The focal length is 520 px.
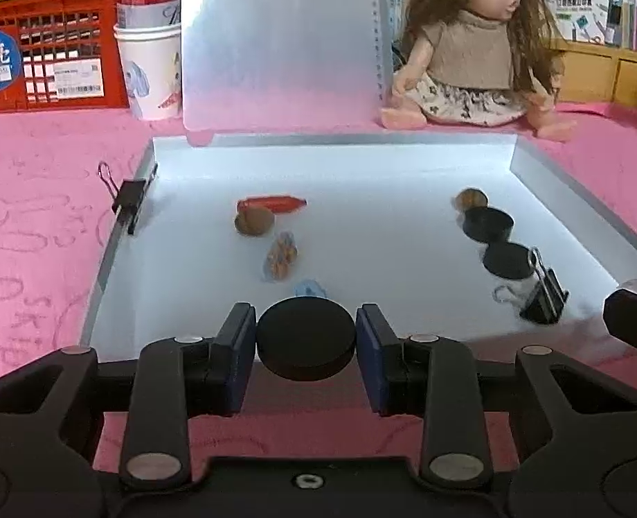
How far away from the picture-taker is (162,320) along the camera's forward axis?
253 millimetres

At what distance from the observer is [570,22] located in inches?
22.55

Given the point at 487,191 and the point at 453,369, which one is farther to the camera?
the point at 487,191

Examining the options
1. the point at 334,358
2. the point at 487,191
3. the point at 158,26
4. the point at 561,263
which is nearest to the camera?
the point at 334,358

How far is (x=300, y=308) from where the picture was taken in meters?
0.173

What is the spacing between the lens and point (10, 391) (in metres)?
0.078

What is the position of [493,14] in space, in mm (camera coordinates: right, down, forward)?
(187, -252, 478)

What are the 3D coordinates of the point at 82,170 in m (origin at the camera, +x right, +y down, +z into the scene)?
(-0.198, -0.069, 0.396)

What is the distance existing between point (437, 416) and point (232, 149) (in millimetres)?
335

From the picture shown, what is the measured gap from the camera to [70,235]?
1.036ft

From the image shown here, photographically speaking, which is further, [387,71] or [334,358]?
[387,71]

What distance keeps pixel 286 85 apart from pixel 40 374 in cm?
46.7

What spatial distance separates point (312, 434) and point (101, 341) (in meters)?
0.097

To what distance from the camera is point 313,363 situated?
157 millimetres

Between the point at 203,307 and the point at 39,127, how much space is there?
36.7 cm

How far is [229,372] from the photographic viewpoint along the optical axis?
0.103 m

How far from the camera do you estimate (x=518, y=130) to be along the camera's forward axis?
21.19 inches

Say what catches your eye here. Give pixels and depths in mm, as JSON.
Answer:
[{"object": "binder clip", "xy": [543, 291], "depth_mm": 265}, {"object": "black disc", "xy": [306, 335], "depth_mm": 165}, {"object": "white tray", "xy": [555, 195], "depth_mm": 363}, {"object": "doll", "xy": [477, 32], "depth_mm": 499}, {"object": "red crayon-like stick", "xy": [276, 202], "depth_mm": 344}]
